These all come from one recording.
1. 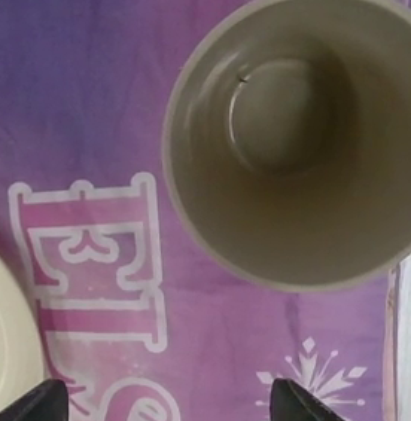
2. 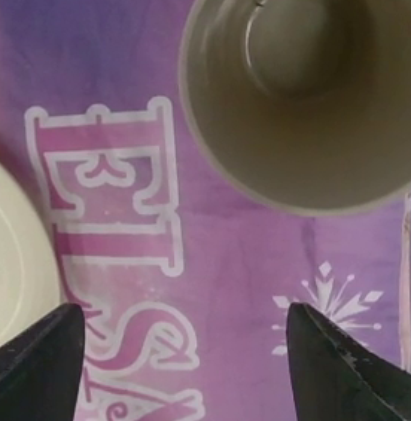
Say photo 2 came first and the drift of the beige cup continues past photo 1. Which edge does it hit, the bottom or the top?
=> The bottom
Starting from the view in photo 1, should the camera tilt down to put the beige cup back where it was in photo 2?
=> Yes
